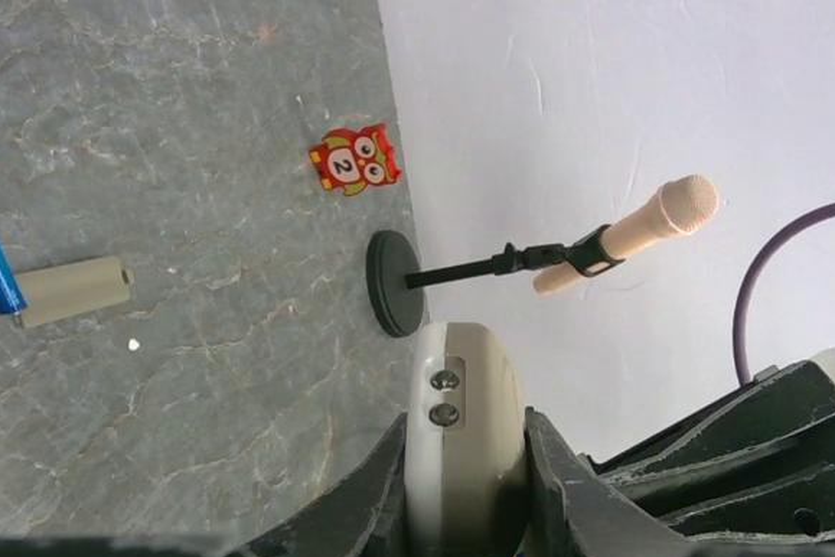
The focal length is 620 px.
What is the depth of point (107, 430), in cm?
31.1
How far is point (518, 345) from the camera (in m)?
0.826
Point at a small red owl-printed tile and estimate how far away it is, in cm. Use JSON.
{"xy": [355, 159], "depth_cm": 53.2}
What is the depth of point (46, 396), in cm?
28.2
